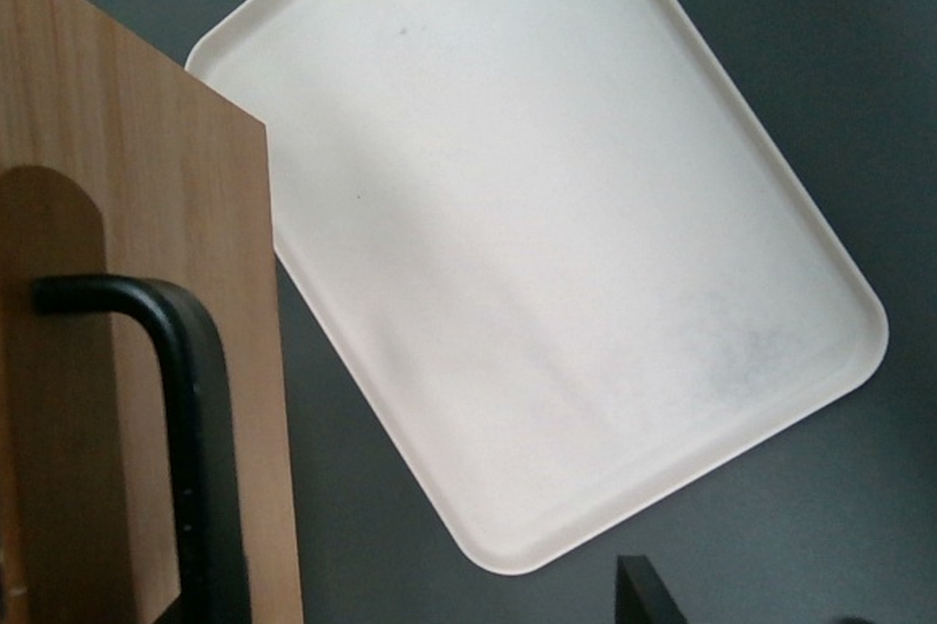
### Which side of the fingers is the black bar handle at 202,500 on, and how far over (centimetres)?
left: 3.8 centimetres

